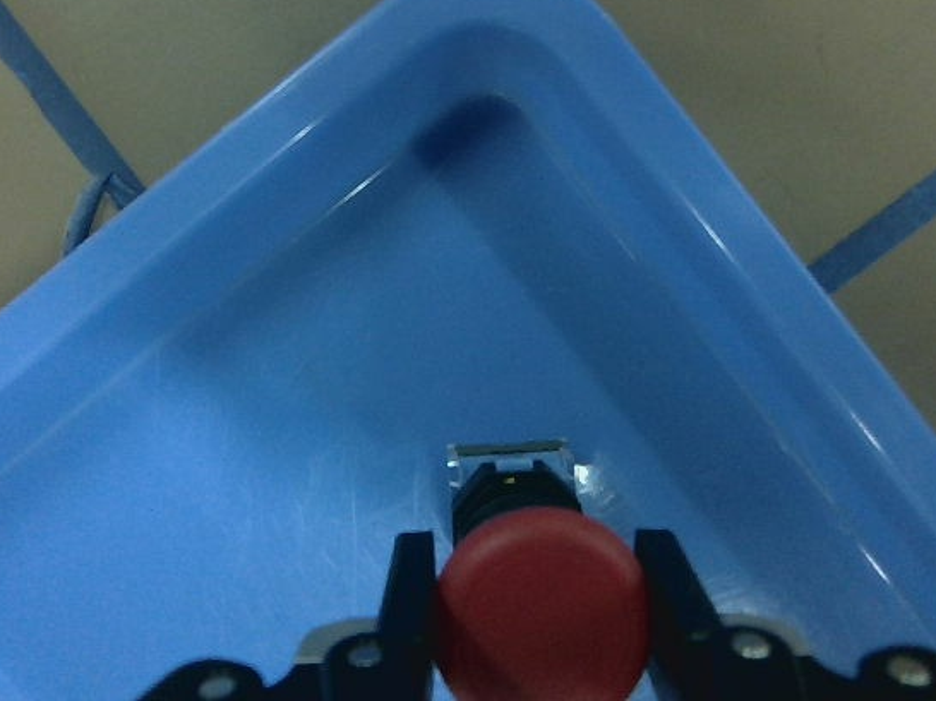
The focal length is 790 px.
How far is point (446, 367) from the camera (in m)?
0.22
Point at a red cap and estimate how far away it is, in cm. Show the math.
Location: (544, 607)
Opposite edges: (438, 604), (647, 604)
Size in pixels = 647 - 438 = 209 px
Physical size: about 3.5 cm
Depth = focal length * physical size / size in pixels = 790 * 3.5 / 209 = 13.2 cm
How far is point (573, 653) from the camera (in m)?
0.13
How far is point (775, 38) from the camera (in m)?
0.24
